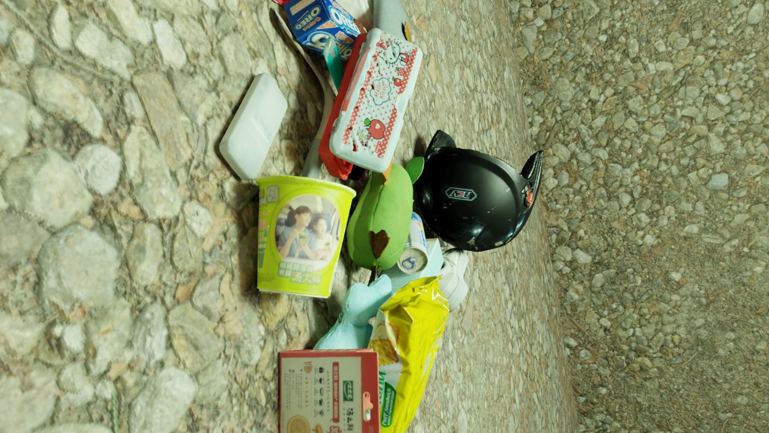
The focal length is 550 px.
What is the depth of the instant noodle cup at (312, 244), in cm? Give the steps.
Endpoints: (307, 177), (307, 296)
True size ≈ 13.2 cm
Apparent size = 296 − 177 = 119 px
Depth = focal length × true size ÷ apparent size = 550 × 13.2 ÷ 119 = 61.0 cm
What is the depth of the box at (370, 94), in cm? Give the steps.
Endpoints: (391, 34), (345, 179)
True size ≈ 19.9 cm
Apparent size = √((391 − 345)² + (179 − 34)²) = 152 px
Depth = focal length × true size ÷ apparent size = 550 × 19.9 ÷ 152 = 72.0 cm
